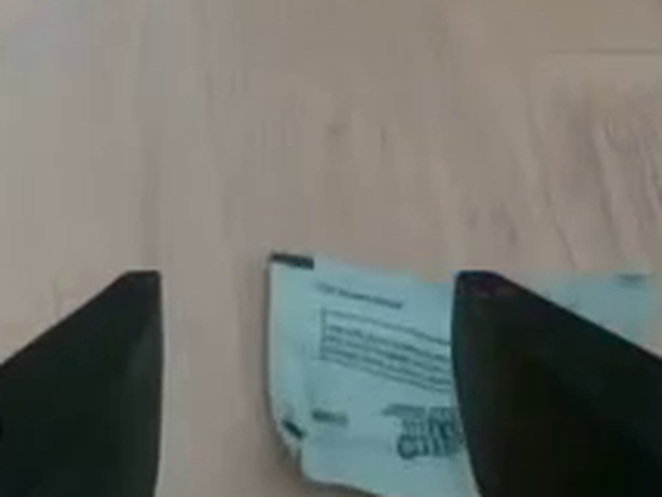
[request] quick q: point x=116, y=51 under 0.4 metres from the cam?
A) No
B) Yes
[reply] B
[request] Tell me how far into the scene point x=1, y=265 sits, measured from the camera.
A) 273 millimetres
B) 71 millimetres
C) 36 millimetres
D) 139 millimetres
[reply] D
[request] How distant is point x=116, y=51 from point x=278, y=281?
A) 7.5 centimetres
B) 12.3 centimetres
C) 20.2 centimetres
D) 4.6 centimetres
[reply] D
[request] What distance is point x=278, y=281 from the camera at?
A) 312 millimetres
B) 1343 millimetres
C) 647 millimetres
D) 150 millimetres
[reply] D
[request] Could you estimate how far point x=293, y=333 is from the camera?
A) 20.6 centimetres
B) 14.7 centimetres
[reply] B
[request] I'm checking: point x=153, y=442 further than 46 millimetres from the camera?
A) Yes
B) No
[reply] A
